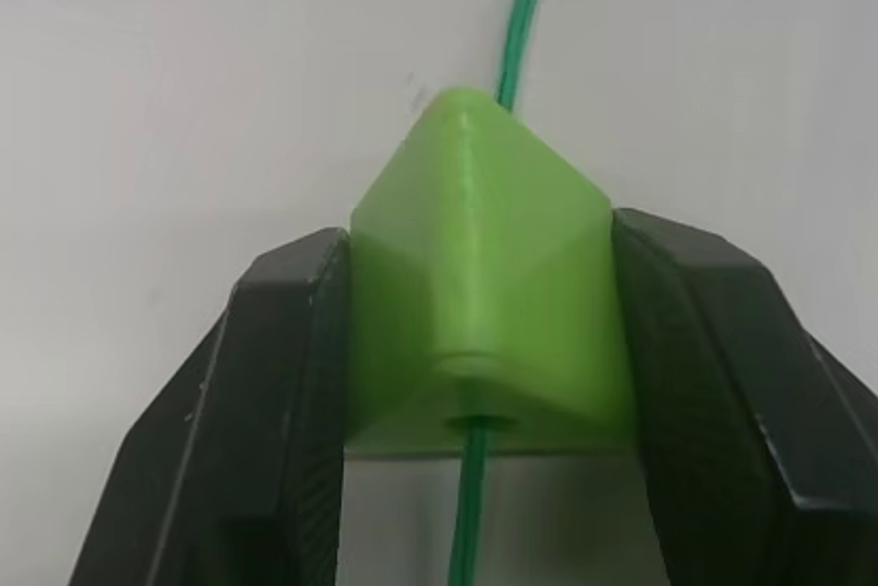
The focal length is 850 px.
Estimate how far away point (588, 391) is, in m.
0.08
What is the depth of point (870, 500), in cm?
5.8
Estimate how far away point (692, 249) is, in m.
0.08
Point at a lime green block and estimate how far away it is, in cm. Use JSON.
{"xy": [486, 317], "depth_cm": 7.3}
